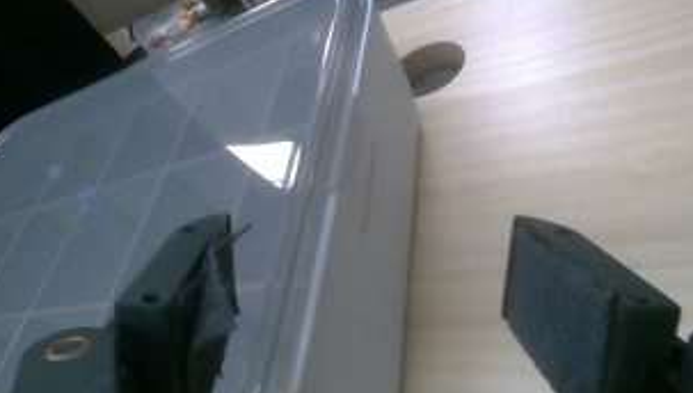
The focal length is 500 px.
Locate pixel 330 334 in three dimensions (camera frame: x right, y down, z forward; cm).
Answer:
(-0.5, 4.0, 14.3)

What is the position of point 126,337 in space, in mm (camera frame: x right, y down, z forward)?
(-31, 20, 67)

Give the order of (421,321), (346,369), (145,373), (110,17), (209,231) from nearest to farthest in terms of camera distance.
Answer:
(145,373) → (209,231) → (346,369) → (421,321) → (110,17)

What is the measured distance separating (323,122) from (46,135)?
28.6 centimetres

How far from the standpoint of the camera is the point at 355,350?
158 mm

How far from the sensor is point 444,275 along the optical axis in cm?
21.7

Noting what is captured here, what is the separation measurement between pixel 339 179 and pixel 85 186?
0.226 meters

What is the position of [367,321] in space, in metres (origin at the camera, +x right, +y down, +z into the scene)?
(0.007, 0.042, 0.168)

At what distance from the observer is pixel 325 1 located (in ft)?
0.855

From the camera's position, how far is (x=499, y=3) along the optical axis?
1.008 feet

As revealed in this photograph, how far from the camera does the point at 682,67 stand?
222 millimetres

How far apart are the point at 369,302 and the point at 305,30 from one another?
0.554 feet

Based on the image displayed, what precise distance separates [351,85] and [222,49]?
148 millimetres

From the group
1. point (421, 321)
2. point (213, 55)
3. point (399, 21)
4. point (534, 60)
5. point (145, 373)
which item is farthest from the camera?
point (399, 21)

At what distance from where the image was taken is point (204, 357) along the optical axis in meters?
0.077

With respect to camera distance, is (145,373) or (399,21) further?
(399,21)

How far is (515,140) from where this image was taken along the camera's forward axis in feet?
0.792

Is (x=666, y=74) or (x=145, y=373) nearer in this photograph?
(x=145, y=373)

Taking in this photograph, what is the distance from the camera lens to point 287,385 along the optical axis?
0.118 metres

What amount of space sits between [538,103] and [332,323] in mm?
163

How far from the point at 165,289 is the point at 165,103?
0.270m

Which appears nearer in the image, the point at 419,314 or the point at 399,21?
the point at 419,314

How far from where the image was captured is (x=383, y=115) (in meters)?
0.214
